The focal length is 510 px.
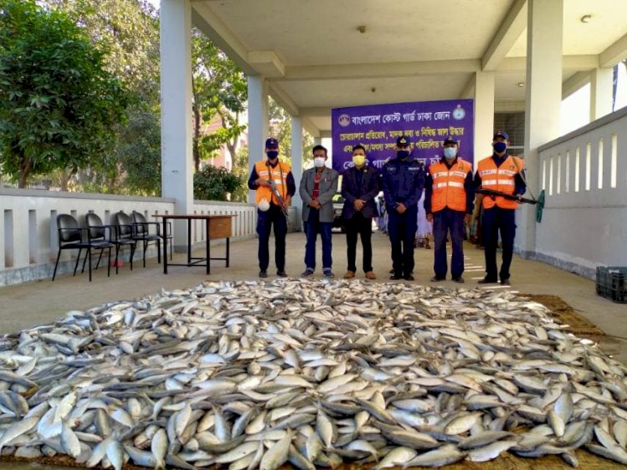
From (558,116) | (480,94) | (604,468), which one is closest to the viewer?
(604,468)

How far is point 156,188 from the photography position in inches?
804

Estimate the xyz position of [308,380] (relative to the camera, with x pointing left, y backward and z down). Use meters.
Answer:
(0.03, -2.85, 0.81)

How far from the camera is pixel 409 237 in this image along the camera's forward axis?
7.40 metres

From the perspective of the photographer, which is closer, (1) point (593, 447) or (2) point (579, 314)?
(1) point (593, 447)

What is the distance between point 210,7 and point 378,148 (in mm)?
5138

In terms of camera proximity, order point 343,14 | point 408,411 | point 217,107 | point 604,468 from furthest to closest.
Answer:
point 217,107, point 343,14, point 408,411, point 604,468

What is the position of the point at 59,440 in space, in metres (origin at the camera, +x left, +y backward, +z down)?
(1.15, -2.31, 0.93)

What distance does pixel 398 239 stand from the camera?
24.6ft

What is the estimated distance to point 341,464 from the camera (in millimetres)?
2180

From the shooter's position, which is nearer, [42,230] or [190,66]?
[42,230]

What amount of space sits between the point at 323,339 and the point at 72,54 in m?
8.93

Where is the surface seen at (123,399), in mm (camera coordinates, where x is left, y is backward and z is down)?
(983, -2642, 851)

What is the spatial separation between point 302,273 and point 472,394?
5364mm

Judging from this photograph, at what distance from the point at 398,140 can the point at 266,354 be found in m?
4.94

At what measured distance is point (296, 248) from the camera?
12.8 m

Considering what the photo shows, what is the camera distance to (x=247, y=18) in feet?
41.5

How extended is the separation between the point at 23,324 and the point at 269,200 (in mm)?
3759

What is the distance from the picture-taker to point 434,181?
23.7 feet

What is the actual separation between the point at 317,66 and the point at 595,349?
14.5 meters

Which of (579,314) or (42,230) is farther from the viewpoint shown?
(42,230)

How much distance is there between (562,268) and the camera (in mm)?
8573

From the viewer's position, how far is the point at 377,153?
12.3m
